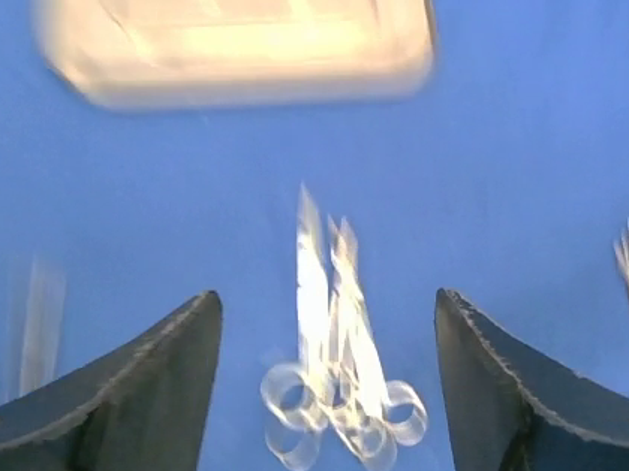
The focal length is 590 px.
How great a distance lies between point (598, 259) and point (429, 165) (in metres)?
0.140

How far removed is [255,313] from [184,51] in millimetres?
174

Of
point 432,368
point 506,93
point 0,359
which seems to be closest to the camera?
point 0,359

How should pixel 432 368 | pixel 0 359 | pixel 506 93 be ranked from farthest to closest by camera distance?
pixel 506 93, pixel 432 368, pixel 0 359

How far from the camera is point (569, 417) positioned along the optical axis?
0.234 ft

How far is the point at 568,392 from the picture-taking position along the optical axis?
8.3 centimetres

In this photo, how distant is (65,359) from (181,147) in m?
0.139

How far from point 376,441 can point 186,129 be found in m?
0.225

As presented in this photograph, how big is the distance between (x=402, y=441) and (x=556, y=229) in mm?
179

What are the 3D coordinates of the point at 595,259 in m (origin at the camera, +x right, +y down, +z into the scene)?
(0.199, 0.017, 0.400)

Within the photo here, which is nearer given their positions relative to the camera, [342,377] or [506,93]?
[342,377]

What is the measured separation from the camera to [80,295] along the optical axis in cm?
34.5

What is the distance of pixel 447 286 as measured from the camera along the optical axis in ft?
1.241

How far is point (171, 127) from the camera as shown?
370 mm

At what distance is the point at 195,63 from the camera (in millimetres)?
379

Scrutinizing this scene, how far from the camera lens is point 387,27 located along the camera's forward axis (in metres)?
0.406

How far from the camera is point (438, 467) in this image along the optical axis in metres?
0.360

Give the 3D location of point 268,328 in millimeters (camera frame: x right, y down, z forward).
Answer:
(-27, 55, 356)

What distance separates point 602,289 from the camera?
397 mm

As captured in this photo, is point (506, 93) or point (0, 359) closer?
point (0, 359)

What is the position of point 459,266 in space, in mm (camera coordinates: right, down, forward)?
(96, 21, 382)

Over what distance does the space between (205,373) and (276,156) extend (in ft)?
0.833

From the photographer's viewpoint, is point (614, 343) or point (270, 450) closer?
point (270, 450)
